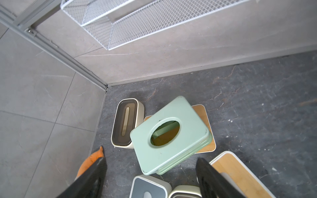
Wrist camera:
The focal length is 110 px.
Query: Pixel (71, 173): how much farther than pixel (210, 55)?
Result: Approximately 3.4 inches
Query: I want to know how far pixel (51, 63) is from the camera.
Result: Approximately 20.0 inches
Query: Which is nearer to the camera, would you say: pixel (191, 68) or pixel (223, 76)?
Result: Pixel (223, 76)
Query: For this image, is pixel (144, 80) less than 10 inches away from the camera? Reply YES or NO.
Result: NO
